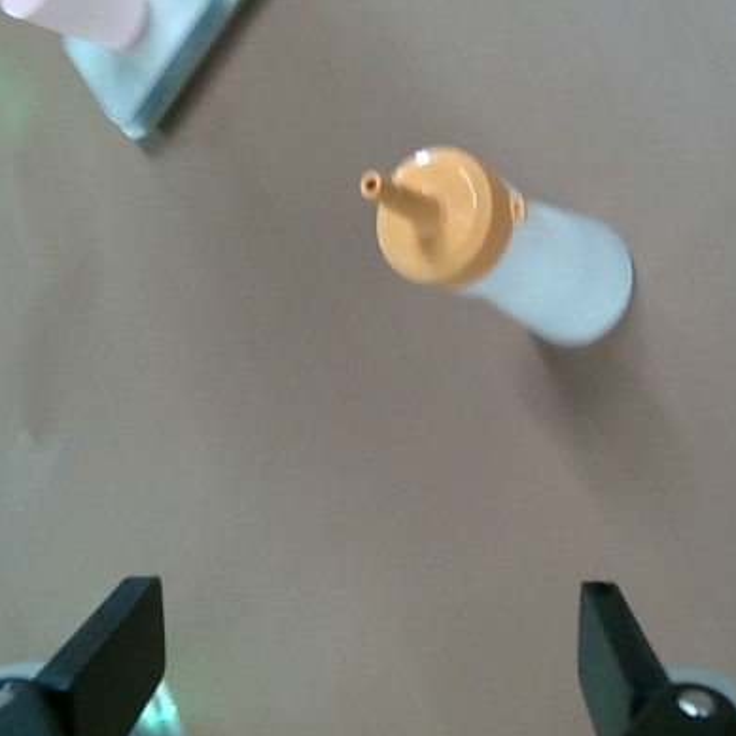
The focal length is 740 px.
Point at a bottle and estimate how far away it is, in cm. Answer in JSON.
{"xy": [456, 229], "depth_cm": 27.8}
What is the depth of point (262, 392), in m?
0.538
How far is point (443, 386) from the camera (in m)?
0.458
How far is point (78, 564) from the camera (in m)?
0.628
